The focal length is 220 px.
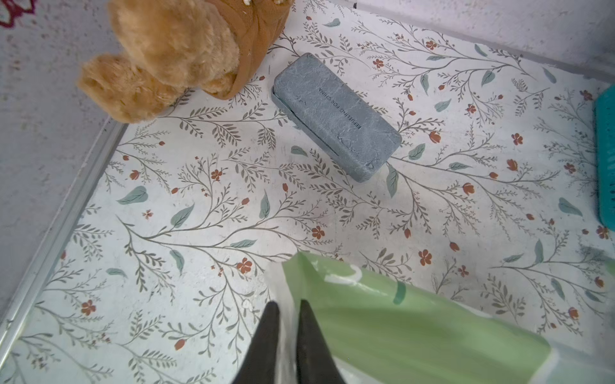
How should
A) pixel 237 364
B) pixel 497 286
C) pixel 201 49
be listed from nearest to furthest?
pixel 201 49 → pixel 237 364 → pixel 497 286

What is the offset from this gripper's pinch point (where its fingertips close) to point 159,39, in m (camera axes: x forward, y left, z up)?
(0.038, 0.082, 0.138)

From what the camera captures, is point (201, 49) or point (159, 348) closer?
point (201, 49)

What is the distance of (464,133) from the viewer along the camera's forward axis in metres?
0.29

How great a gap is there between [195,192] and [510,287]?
37.5cm

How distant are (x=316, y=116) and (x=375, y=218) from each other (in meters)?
0.13

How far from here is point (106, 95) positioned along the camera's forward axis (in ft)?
0.69

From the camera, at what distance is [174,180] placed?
261 millimetres

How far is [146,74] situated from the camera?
21.9 cm

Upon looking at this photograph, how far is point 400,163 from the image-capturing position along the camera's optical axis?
275 mm

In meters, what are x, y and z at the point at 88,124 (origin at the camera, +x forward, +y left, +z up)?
(0.302, 0.286, 0.086)

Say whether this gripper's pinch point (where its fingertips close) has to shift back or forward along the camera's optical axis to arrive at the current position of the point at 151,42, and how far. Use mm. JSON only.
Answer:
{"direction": "forward", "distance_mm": 37}

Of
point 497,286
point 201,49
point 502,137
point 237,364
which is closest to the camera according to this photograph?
point 201,49

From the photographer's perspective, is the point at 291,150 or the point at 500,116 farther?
the point at 500,116

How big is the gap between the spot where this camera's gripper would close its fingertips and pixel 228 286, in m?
0.16

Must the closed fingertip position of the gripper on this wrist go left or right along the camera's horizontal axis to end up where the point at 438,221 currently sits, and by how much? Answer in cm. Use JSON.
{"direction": "right", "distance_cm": 17.5}

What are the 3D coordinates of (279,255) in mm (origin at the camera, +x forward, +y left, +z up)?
(243, 15, -69)

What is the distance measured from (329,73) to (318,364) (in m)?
0.28

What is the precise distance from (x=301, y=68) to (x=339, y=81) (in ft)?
0.16

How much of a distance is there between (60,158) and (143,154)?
0.382ft

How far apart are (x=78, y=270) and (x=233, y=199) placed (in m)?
0.18

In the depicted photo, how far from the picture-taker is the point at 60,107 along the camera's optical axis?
26.5 centimetres

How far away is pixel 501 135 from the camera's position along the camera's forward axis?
0.29 meters

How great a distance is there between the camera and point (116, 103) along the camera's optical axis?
215mm

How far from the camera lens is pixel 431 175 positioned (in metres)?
0.27

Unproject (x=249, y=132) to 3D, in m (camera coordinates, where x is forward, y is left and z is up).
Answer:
(0.280, 0.056, 0.071)

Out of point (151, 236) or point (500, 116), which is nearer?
point (151, 236)
